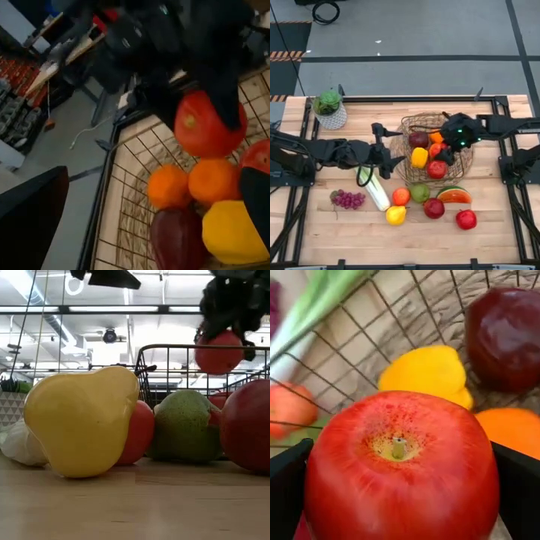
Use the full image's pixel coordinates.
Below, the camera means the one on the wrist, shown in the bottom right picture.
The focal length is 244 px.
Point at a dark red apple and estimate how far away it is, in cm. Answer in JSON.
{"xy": [520, 336], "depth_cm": 17.6}
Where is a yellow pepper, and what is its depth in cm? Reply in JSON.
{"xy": [427, 374], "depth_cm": 19.6}
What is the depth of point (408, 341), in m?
0.29
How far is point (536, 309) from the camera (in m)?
0.17
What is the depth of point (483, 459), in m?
0.08
